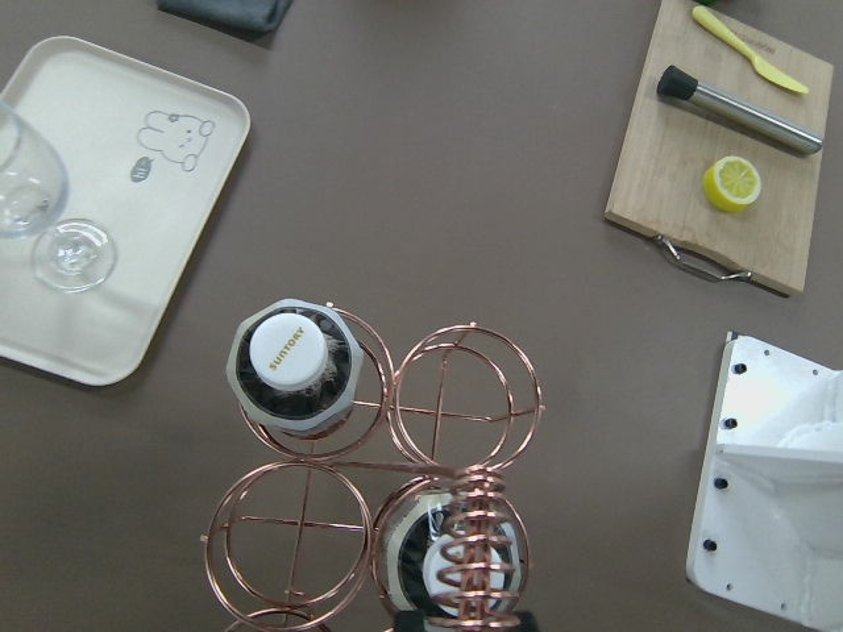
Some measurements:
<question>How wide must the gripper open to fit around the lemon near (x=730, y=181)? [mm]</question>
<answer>Looks like 66 millimeters.</answer>
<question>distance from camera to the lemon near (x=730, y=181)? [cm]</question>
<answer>That's 67.7 centimeters.</answer>
